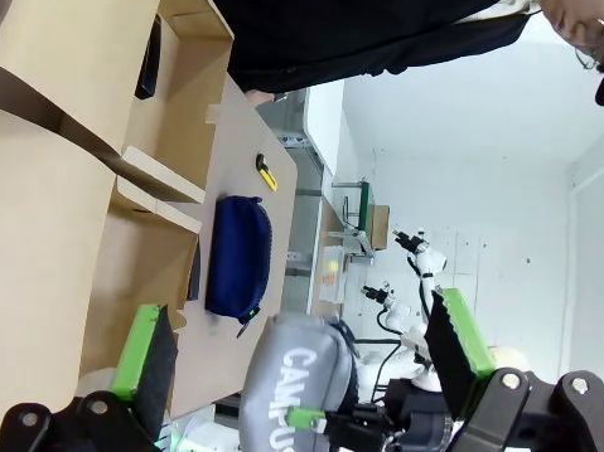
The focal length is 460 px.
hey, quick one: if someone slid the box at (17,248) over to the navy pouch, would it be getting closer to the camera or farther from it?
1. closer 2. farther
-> 2.
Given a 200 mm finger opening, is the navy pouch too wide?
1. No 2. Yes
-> 1.
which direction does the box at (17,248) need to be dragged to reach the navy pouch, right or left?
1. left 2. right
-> 2.
